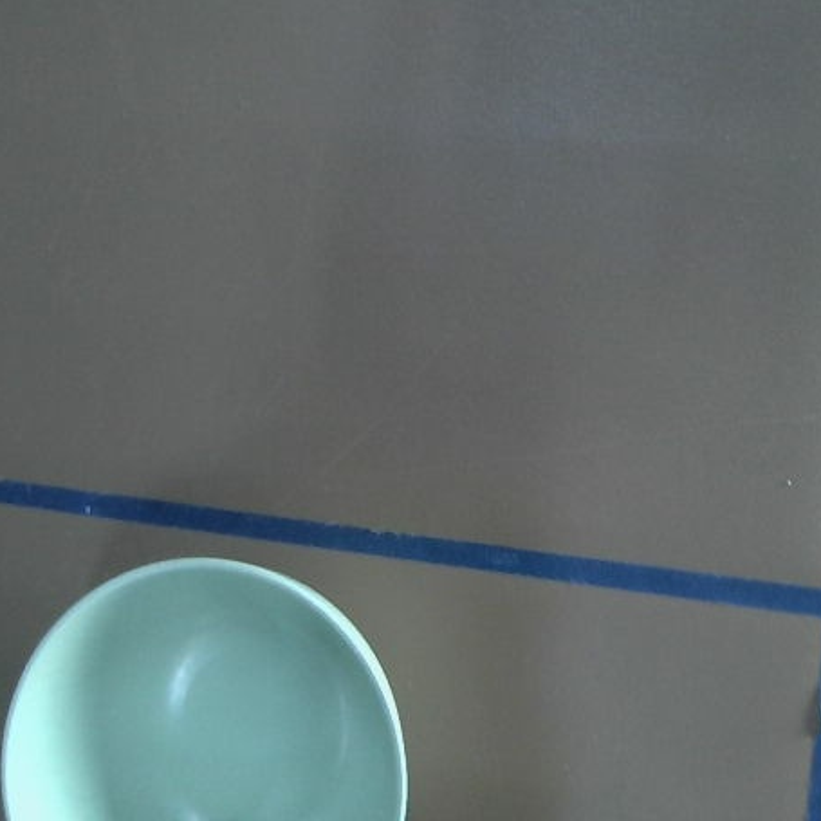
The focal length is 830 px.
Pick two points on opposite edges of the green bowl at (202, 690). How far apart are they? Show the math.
Real size ≈ 12.5 cm
Edges: (17, 690), (390, 690)
Size in pixels = 390 - 17 = 373 px
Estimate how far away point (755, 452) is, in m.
0.305
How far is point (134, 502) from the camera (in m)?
0.335
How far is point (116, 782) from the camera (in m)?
0.311
